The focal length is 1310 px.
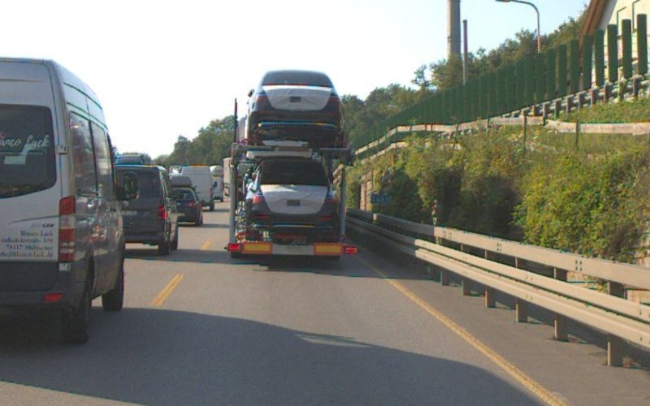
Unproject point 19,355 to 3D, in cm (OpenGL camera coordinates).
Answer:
(-280, -133, -1200)

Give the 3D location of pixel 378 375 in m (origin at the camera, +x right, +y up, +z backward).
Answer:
(0.45, -1.39, -11.11)

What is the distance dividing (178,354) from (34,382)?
2030mm

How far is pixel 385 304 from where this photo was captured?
18206 millimetres

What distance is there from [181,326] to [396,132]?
31.7m

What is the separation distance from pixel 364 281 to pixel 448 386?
12.0 metres

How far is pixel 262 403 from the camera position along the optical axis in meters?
9.53

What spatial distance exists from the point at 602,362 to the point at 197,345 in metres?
3.90

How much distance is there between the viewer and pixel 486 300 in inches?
753

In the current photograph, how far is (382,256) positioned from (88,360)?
1895cm

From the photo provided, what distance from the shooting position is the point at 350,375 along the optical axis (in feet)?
36.5

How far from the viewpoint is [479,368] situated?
11762 mm

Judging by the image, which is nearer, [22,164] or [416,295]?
[22,164]

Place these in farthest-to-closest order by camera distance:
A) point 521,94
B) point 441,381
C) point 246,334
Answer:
point 521,94 > point 246,334 > point 441,381

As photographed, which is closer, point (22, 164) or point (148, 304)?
point (22, 164)

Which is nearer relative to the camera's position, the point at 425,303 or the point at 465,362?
the point at 465,362

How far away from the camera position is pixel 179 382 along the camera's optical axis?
34.2 feet

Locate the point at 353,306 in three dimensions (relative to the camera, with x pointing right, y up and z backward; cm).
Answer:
(38, -134, -1784)

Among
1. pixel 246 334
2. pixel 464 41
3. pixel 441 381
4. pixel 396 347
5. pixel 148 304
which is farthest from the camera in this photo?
pixel 464 41

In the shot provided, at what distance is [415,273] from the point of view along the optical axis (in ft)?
81.8

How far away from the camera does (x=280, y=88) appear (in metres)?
24.8

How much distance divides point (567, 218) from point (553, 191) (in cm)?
150

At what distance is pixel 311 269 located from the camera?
25365mm
